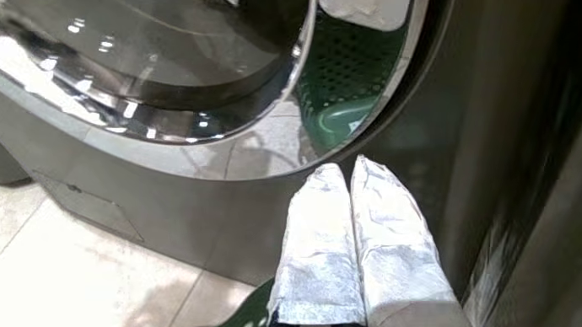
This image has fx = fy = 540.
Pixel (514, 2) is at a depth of 31 centimetres.
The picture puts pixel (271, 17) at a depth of 39 centimetres.
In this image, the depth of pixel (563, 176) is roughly 39 centimetres.
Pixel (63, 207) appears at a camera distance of 94 centimetres.
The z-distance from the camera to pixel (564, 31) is 34 centimetres.
